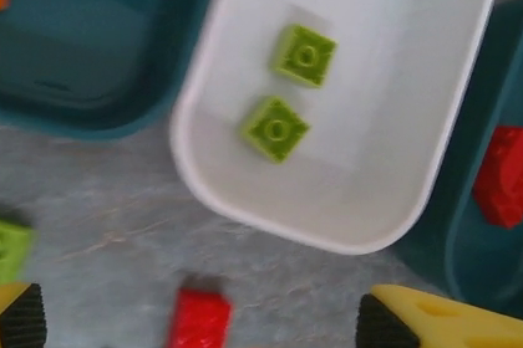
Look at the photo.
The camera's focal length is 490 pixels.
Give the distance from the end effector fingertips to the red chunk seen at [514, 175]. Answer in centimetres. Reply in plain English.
Looks like 34.4 centimeters.
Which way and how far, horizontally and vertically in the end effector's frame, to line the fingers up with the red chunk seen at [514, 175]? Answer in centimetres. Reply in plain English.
Shift 22.6 centimeters to the right and 11.2 centimeters down.
